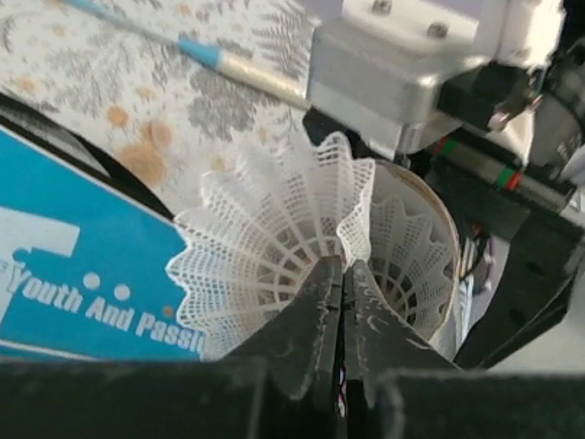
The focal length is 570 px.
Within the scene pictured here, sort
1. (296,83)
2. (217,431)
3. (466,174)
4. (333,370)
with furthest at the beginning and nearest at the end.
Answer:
(296,83)
(466,174)
(333,370)
(217,431)

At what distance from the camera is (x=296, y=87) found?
2.198 feet

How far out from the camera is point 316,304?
4.27 inches

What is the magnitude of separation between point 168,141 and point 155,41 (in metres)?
0.131

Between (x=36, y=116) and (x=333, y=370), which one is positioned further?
(x=36, y=116)

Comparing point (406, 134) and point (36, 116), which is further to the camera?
point (36, 116)

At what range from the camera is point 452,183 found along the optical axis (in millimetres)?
198

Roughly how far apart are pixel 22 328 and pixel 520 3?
0.396 meters

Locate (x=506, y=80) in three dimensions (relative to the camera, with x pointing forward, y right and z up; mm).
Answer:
(136, 54, 35)

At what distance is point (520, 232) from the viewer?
0.589 feet

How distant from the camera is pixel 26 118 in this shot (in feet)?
1.643

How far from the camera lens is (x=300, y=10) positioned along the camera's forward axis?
77.1 centimetres

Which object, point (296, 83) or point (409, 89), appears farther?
point (296, 83)

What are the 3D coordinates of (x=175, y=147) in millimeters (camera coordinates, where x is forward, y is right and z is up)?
(567, -113, 72)

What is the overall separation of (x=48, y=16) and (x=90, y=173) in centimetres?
19.1

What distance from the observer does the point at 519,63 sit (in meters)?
0.132

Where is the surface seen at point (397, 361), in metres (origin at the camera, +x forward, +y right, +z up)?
(0.081, 0.015, -0.021)

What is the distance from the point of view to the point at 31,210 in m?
0.457

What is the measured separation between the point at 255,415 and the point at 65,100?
21.71 inches

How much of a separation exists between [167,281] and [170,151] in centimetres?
14.6

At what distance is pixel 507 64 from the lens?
0.445 feet

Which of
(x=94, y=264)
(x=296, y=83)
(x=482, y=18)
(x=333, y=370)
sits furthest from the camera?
(x=296, y=83)

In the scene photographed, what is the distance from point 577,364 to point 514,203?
614mm
